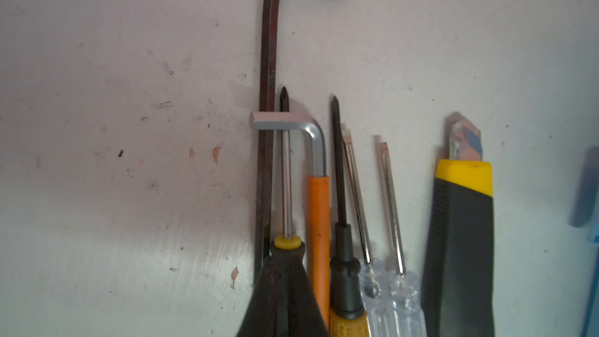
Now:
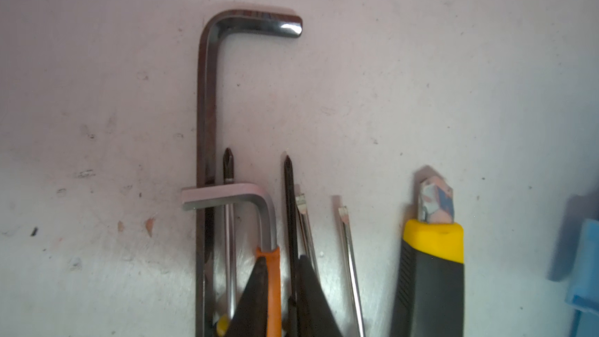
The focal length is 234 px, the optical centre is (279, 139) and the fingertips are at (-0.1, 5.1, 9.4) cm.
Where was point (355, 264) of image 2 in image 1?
[394, 194]
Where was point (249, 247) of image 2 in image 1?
[302, 175]
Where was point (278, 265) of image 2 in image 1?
[327, 192]
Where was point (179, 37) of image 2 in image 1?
out of view
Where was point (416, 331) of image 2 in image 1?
[450, 257]
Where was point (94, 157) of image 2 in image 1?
[172, 91]
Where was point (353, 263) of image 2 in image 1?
[393, 192]
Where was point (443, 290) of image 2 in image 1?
[475, 219]
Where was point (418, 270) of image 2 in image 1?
[451, 200]
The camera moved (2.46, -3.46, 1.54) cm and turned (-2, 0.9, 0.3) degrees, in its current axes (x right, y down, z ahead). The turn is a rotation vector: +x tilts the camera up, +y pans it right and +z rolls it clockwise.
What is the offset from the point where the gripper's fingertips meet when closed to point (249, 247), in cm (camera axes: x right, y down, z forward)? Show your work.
Match in image 1: (302, 175)
Lens distortion: small
Corrected for the turn = (302, 175) rotated by (2, -0.9, -0.3) degrees = (298, 167)
Parallax in y = 167 − 247 = -80 px
Pixels from centre = 167 − 139 = 28 px
Depth = (focal length × move down − pixels from centre × move ahead) ÷ parallax = (234 × (-3.46) − 28 × 1.54) ÷ (-80) = (-809.64 − 43.12) ÷ (-80) = -852.76 ÷ (-80) = 10.7 cm
Right of the camera ≈ -1.4 cm
Down from the camera ≈ 4.6 cm
Offset = (right, down, depth) − fingertips = (-1.4, 4.6, 10.7) − (-0.1, 5.1, 9.4) = (-1.3, -0.5, 1.3) cm
Between the fingers? maybe
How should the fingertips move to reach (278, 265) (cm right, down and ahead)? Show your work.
Match in image 1: (327, 192)
Lens distortion: small
Corrected for the turn = (327, 192) rotated by (2, -0.9, -0.3) degrees = (323, 183)
Parallax in y = 183 − 265 = -82 px
Pixels from centre = 183 − 139 = 44 px
Depth = (focal length × move down − pixels from centre × move ahead) ÷ parallax = (234 × (-3.46) − 44 × 1.54) ÷ (-82) = (-809.64 − 67.76) ÷ (-82) = -877.4 ÷ (-82) = 10.7 cm
Right of the camera ≈ -0.1 cm
Down from the camera ≈ 5.4 cm
Offset = (right, down, depth) − fingertips = (-0.1, 5.4, 10.7) − (-0.1, 5.1, 9.4) = (0.0, 0.3, 1.3) cm
Between the fingers? maybe
